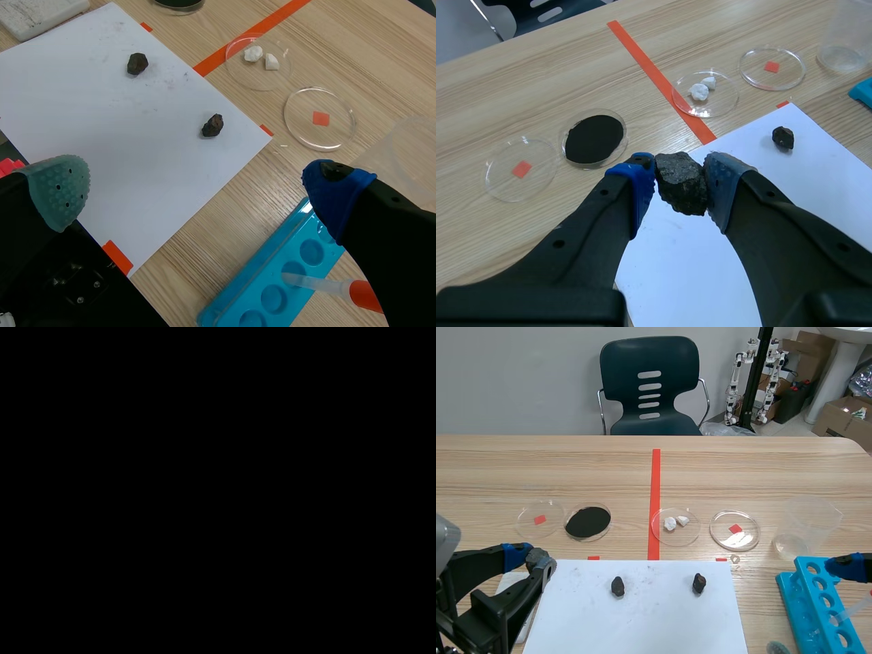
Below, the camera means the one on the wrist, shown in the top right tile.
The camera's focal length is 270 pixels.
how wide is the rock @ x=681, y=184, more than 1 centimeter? Yes.
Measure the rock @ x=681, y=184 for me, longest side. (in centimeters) Around 3.5 centimeters.
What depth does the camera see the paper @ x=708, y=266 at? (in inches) Around 10.1 inches.
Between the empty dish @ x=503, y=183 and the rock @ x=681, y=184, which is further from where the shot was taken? The empty dish.
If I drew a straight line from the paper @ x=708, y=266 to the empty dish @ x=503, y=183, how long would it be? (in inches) Around 10.3 inches.
